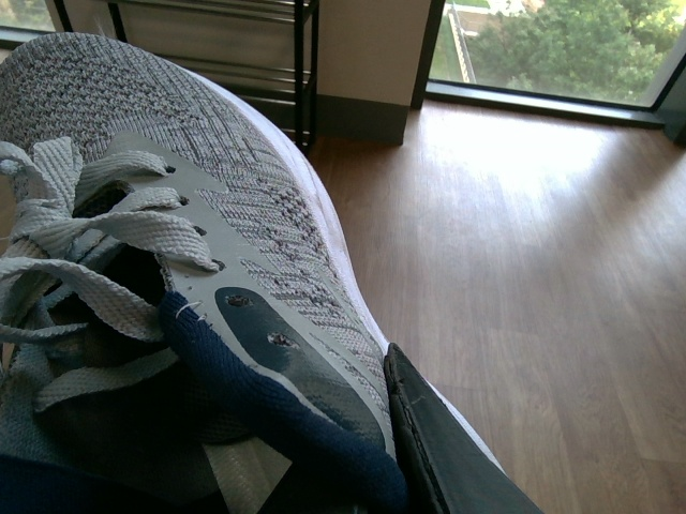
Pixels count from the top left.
Of pixel x=503, y=217 and pixel x=319, y=454, which lies nearer to the camera?
Options: pixel x=319, y=454 | pixel x=503, y=217
Answer: pixel x=319, y=454
Give the depth of pixel x=38, y=179 relative to the camera.
Options: 32.2 centimetres | 5.8 centimetres | 10.3 centimetres | 18.2 centimetres
Answer: 10.3 centimetres
Camera distance of pixel x=346, y=406?
Options: 11.6 centimetres | 2.7 centimetres | 4.3 centimetres | 7.1 centimetres
Answer: 7.1 centimetres
